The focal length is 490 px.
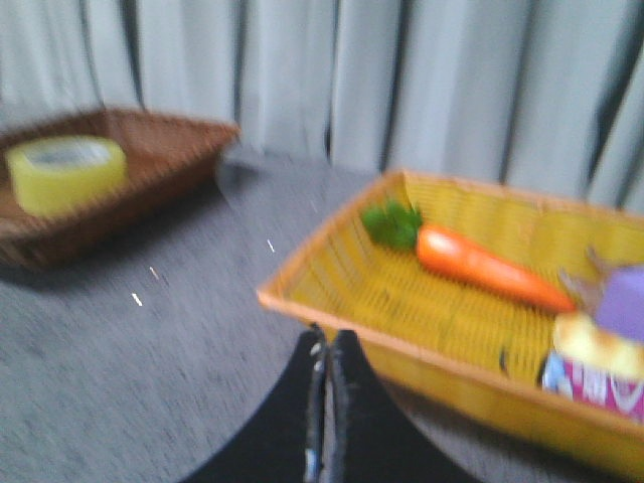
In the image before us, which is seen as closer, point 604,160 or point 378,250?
point 378,250

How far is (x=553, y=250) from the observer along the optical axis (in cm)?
47.8

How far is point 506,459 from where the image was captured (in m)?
0.29

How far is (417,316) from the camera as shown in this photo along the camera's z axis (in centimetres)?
39.9

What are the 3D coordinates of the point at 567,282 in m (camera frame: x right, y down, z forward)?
(0.203, 0.043, 0.418)

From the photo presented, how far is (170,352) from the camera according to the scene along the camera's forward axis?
36.0cm

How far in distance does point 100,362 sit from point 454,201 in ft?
1.18

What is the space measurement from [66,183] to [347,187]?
324 millimetres

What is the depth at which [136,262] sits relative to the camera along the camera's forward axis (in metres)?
0.46

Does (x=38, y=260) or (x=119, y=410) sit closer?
(x=119, y=410)

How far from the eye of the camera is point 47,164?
1.709 feet

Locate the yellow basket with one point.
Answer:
(333, 312)

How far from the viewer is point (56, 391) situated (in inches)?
12.68

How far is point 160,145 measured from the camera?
0.68m

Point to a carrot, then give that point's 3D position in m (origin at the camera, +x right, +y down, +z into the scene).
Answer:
(484, 266), at (0.137, 0.030, 0.427)

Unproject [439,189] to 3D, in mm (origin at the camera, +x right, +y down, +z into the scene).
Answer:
(120, -44, 522)

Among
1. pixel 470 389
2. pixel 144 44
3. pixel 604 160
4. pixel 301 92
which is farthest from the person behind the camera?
pixel 144 44

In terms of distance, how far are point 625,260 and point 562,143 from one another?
0.21 m

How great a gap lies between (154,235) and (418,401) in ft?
1.03
